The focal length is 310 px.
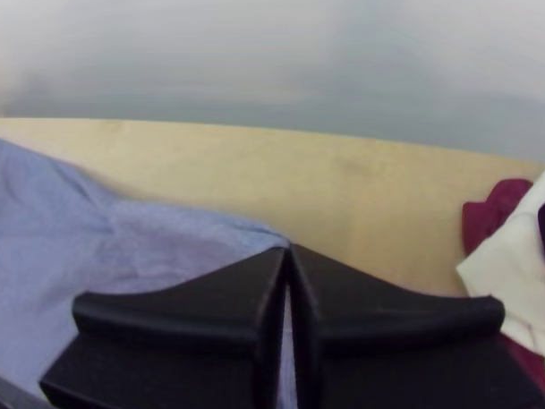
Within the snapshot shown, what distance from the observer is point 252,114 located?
47.7 cm

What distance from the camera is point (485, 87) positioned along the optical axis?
327 millimetres

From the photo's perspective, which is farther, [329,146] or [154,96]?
[154,96]

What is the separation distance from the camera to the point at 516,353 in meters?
0.161

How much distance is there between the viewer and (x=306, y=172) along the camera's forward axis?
294 millimetres

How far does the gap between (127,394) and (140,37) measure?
47.6 centimetres

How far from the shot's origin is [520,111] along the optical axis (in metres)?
0.337

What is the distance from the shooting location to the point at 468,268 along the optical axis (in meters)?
0.200

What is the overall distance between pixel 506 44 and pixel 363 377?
1.379ft

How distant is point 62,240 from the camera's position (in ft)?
0.923

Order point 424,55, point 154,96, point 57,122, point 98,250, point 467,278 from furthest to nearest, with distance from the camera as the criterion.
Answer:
point 154,96 → point 57,122 → point 424,55 → point 98,250 → point 467,278

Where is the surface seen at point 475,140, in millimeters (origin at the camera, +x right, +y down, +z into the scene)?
(329, -96, 412)

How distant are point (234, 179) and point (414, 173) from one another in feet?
0.588

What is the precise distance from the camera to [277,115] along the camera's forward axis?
0.466m

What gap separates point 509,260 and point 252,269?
209mm

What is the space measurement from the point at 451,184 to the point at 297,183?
0.156 meters

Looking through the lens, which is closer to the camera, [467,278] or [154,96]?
[467,278]

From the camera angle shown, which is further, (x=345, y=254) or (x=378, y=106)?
(x=378, y=106)

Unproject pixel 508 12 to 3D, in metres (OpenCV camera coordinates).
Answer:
(0.275, -0.217, 0.224)

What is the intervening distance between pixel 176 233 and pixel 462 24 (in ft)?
1.254

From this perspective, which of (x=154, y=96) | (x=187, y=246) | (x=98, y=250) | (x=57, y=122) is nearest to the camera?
(x=187, y=246)

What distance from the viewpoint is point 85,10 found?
338 millimetres

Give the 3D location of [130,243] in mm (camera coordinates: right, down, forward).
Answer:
(-132, 39, 263)
